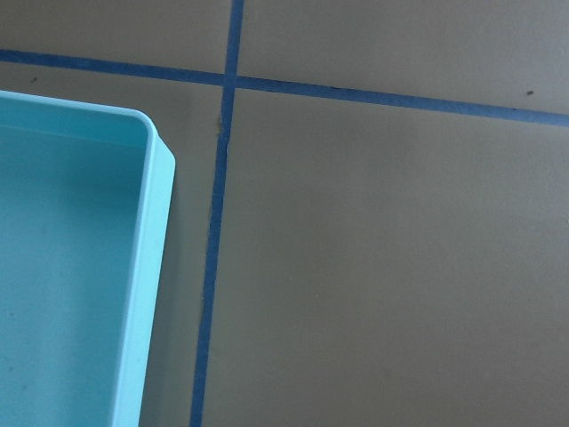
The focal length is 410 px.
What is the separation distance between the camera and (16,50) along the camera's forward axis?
0.347m

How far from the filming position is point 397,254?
1.185ft

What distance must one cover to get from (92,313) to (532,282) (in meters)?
0.383

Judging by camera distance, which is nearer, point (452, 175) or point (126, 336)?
point (126, 336)

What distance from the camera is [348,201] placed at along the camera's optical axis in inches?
14.15

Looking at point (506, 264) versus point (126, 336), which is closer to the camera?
point (126, 336)

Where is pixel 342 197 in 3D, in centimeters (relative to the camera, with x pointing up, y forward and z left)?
(1.2, 35.9, -5.0)

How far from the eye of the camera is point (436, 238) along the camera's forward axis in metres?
0.363

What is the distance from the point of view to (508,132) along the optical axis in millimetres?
367

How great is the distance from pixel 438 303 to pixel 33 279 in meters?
0.347

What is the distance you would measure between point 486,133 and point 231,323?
280mm

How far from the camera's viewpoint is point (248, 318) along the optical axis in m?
0.355

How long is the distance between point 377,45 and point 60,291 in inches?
13.50

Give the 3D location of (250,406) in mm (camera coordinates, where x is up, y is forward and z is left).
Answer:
(-167, 354, 30)

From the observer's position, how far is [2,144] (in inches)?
13.49

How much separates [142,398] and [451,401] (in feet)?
0.879

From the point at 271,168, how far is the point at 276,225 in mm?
50

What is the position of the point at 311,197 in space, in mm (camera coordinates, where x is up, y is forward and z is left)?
(12, 358, -23)

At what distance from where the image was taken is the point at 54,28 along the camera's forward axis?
1.146 ft

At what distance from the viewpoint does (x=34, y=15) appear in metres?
0.348

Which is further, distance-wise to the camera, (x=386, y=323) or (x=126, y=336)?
(x=386, y=323)
